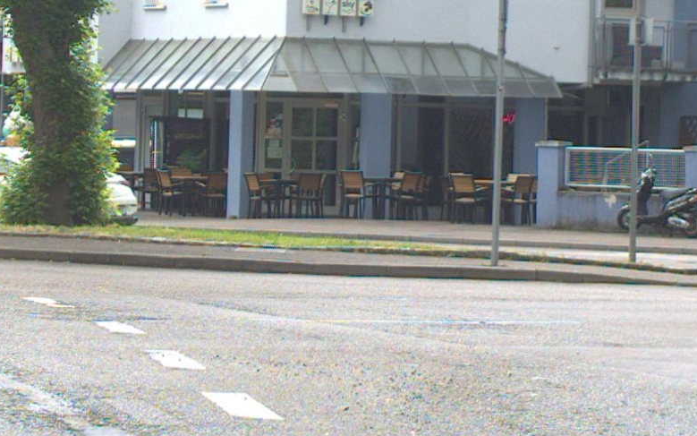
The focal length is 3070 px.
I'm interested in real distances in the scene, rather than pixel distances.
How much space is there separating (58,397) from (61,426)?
1.56 meters

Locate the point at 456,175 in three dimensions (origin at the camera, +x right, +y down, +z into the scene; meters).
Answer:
(2.06, -0.79, 58.32)

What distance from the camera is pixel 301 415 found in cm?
1573

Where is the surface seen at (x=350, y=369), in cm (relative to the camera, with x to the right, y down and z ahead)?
(1, 93, 1905)

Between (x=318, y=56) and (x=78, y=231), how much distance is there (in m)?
20.0

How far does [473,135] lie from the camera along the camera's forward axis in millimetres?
60464

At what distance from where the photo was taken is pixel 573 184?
52.6 metres

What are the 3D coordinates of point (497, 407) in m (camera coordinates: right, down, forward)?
(0.81, 1.02, 16.76)

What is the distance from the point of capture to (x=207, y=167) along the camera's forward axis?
199 feet

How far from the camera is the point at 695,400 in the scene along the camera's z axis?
17849 millimetres

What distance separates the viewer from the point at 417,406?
16.6 meters

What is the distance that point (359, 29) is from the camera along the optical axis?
2238 inches

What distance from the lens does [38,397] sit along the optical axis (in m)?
16.4

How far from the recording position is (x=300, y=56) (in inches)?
2210

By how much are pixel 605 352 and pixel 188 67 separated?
128 feet

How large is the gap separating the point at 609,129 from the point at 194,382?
44695 mm

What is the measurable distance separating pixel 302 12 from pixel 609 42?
6.08 m
